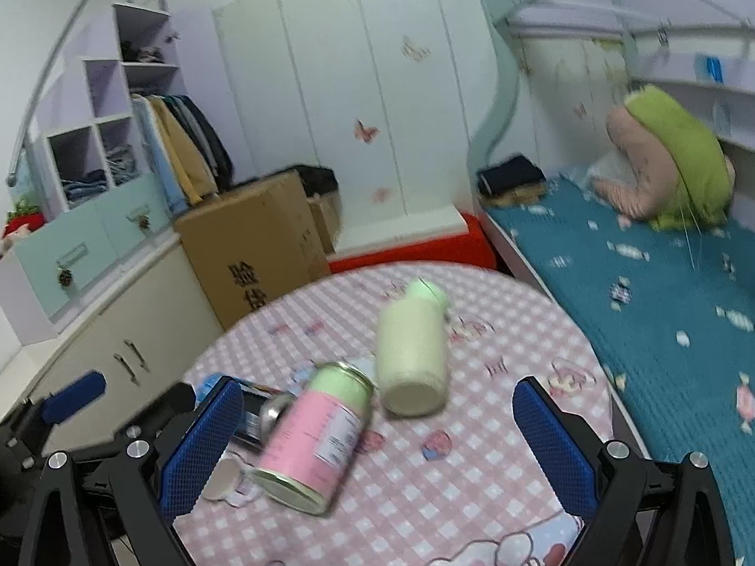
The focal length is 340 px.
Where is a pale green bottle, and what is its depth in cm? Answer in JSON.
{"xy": [412, 353], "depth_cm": 29.8}
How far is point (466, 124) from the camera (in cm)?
154.9
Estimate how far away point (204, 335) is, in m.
1.198
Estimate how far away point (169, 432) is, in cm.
7.0
